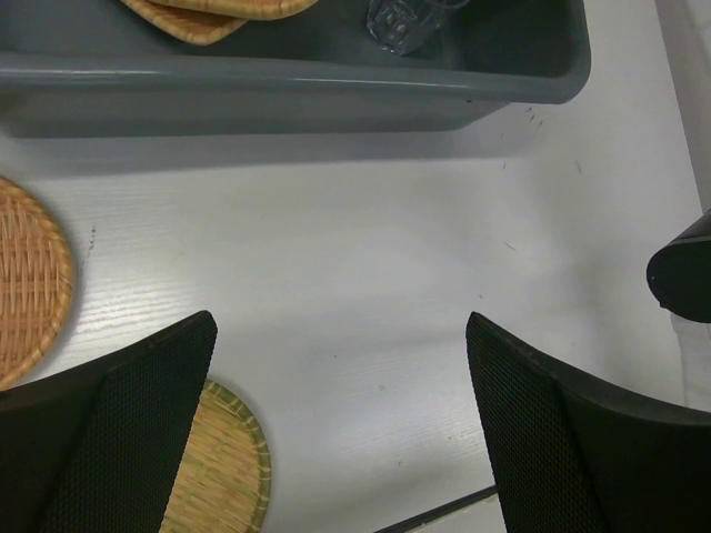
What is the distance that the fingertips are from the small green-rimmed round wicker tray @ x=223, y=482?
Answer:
Measured from the fingertips, the small green-rimmed round wicker tray @ x=223, y=482 is 0.269 metres away.
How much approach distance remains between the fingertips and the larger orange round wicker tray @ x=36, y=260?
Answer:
The gripper's remaining advance to be level with the larger orange round wicker tray @ x=36, y=260 is 0.122 metres.
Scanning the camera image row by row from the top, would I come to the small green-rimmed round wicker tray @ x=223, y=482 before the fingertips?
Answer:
No.
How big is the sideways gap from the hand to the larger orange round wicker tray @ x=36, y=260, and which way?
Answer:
Measured sideways from the fingers, the position of the larger orange round wicker tray @ x=36, y=260 is 0.228 metres left.
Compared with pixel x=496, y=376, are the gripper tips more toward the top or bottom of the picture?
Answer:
The gripper tips are closer to the top edge than pixel x=496, y=376.
